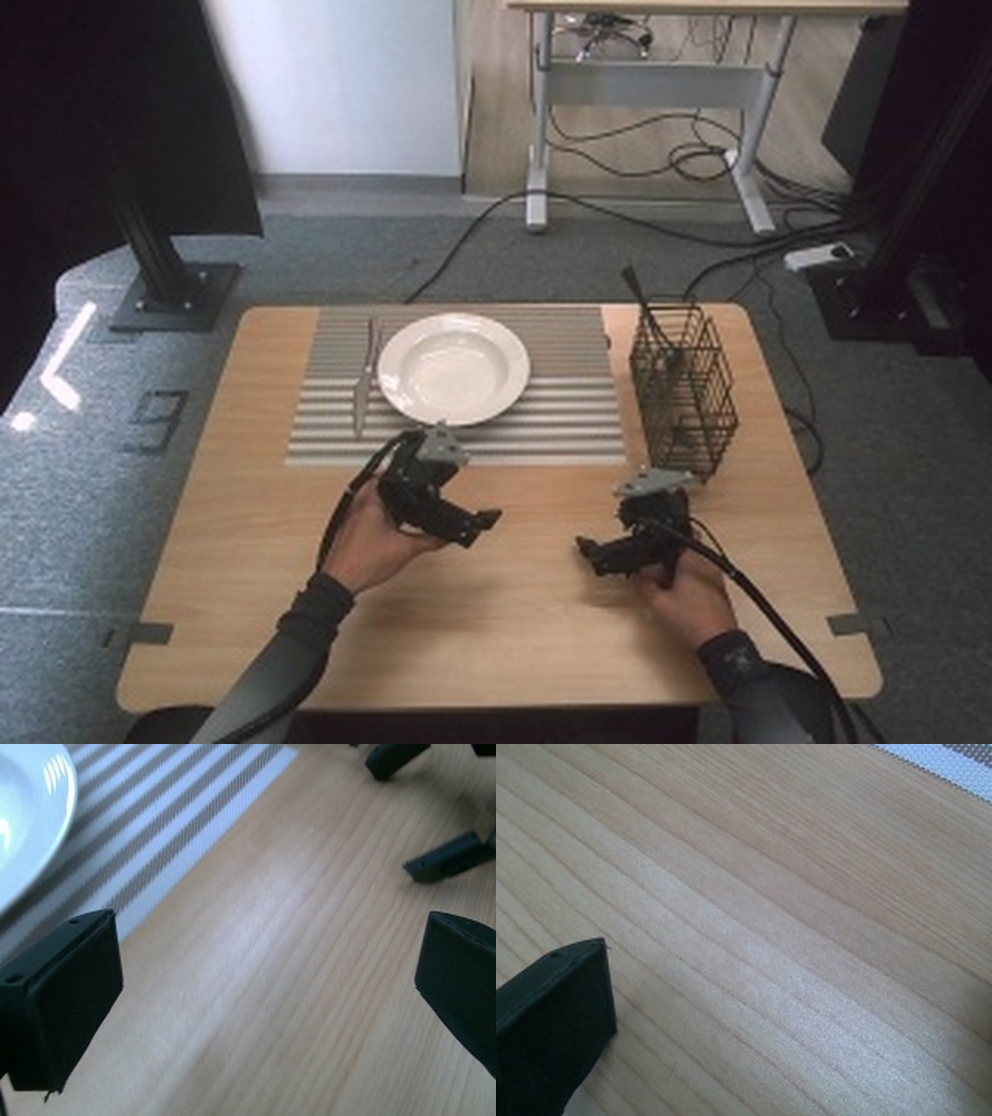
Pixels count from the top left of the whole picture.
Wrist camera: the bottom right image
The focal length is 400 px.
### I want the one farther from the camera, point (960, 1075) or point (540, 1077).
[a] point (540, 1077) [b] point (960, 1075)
[b] point (960, 1075)

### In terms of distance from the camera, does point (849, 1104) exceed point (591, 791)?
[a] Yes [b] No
[b] No

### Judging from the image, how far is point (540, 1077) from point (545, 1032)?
0.3 in

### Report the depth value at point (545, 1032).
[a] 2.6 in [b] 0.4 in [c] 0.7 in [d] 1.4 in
[a] 2.6 in

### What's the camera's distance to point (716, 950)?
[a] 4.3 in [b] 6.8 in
[a] 4.3 in

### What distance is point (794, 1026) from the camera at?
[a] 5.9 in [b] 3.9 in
[b] 3.9 in

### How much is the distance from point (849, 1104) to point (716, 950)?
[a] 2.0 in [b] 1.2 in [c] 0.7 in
[a] 2.0 in

